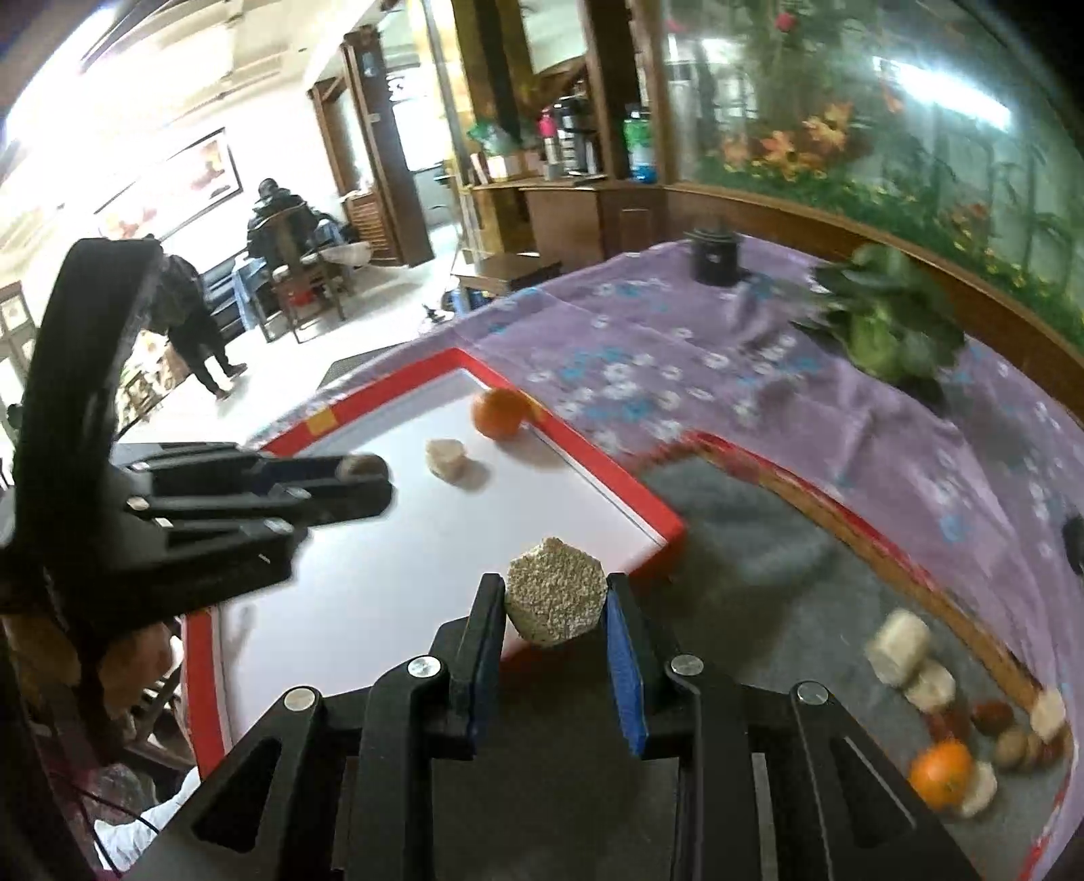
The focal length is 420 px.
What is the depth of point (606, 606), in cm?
11.7
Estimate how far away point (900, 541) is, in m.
0.17
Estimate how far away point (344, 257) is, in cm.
256.5
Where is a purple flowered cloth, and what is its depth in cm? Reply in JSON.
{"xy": [641, 356], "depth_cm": 34.2}
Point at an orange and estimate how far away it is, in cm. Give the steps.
Position in the image: (498, 411)
Opposite edges: (471, 413), (531, 413)
Span in the image = 531 - 471 = 60 px
True span ≈ 3.9 cm
Distance from the camera = focal length * true span / span in the image = 420 * 3.9 / 60 = 27.3 cm
